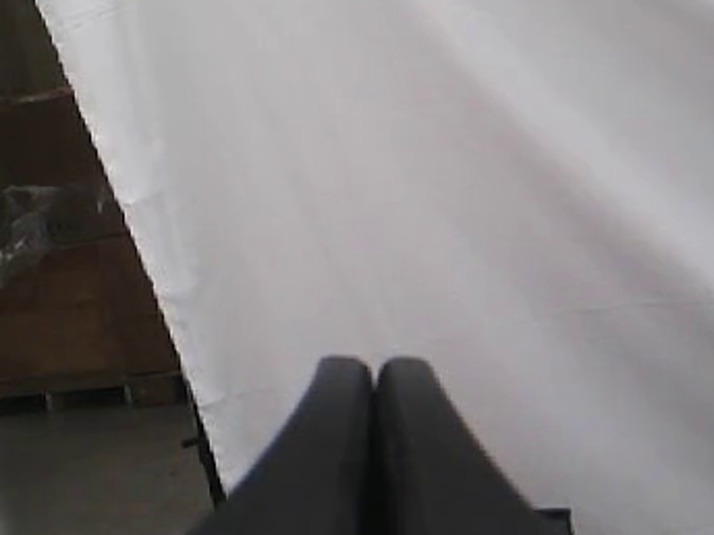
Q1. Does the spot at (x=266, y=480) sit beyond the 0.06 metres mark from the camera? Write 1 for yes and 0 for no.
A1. 1

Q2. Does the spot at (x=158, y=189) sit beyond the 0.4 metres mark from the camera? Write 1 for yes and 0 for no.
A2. 1

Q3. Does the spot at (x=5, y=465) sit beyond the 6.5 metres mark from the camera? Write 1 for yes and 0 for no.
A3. 0

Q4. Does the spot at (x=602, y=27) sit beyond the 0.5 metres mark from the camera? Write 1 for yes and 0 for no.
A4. 1

